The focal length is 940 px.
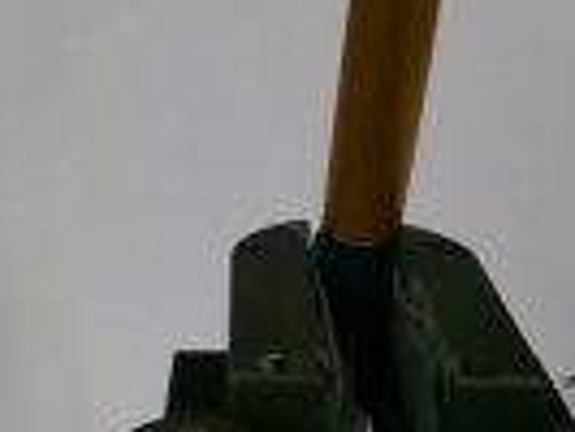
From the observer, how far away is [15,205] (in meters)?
0.36

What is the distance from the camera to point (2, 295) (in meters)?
0.34

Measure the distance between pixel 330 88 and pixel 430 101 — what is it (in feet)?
0.13

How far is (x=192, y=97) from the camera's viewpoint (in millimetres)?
380

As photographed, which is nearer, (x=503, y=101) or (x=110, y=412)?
(x=110, y=412)

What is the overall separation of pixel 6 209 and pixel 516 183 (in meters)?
0.19

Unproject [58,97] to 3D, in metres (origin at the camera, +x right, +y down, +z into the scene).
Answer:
(-0.094, -0.049, 0.384)

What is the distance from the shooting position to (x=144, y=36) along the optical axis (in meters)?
0.40

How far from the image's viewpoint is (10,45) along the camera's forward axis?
0.40 meters

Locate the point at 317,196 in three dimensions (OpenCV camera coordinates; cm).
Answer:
(1.1, -0.7, 35.3)

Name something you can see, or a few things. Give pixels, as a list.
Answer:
- makeup brush [395, 32]

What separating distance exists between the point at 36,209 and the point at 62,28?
91 millimetres

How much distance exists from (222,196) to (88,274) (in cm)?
5.8

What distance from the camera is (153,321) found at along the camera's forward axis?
0.33 metres

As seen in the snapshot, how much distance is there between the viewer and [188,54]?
39.1 cm

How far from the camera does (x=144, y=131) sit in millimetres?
372
